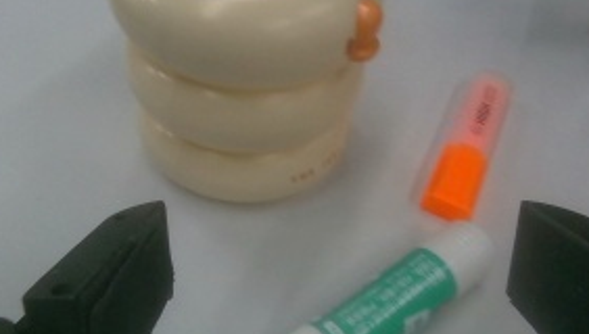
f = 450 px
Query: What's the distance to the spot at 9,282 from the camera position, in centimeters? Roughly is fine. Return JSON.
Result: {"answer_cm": 17}
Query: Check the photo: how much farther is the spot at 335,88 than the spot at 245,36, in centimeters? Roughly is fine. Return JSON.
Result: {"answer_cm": 4}
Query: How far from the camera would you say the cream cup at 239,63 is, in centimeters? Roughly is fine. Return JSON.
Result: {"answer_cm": 15}
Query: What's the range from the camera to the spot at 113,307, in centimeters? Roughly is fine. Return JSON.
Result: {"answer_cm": 7}
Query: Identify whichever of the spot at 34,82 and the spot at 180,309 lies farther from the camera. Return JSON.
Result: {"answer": "spot at 34,82"}
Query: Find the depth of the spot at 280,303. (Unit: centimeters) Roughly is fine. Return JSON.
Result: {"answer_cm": 18}
